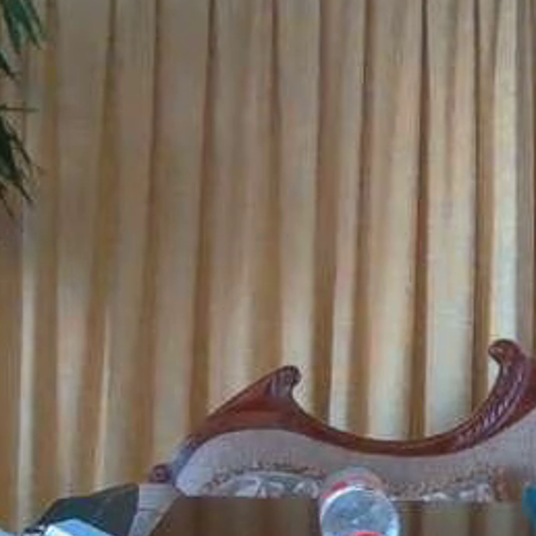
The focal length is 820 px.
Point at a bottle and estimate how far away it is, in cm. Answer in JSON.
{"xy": [356, 522], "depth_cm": 68.0}
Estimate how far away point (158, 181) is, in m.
2.652
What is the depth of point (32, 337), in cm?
261.0
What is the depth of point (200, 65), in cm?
266.0
